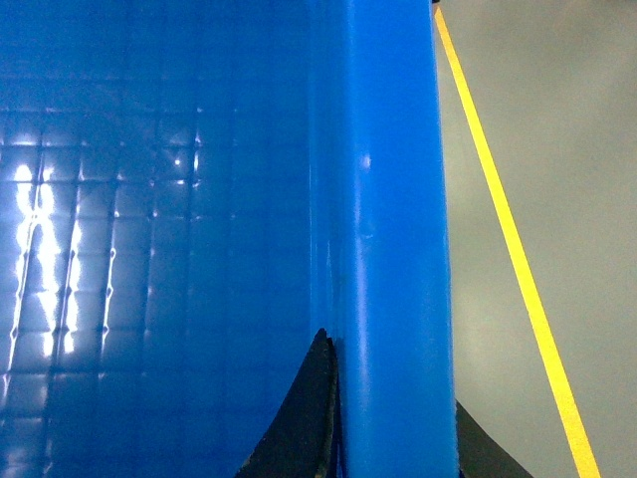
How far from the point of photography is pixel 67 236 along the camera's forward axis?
0.214 meters

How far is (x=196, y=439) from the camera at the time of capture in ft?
0.651

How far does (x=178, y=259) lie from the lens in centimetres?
21.3

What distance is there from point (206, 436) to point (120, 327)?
0.234 ft

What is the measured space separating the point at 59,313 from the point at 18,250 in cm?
4.1

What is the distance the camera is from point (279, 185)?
0.220m

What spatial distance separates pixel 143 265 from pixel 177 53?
125mm

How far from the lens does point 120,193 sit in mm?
219

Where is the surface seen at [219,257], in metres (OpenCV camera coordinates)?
(-0.057, 0.005, 0.213)

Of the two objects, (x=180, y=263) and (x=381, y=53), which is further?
(x=180, y=263)

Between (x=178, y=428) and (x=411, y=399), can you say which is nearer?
(x=411, y=399)

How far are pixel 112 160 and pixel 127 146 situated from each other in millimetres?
11

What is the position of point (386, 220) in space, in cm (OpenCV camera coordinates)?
(1.0, -0.4, 6.4)

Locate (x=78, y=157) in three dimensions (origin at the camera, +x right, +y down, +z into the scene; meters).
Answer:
(-0.139, -0.050, 0.222)

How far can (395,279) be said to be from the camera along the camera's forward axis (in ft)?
0.209

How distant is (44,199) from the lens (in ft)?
0.712

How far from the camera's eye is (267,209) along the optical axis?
8.59 inches

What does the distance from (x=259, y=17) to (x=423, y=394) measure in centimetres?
24.3

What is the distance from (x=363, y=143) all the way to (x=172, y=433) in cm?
19.1

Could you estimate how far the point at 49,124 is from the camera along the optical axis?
22.4 centimetres

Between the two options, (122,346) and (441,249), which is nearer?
(441,249)
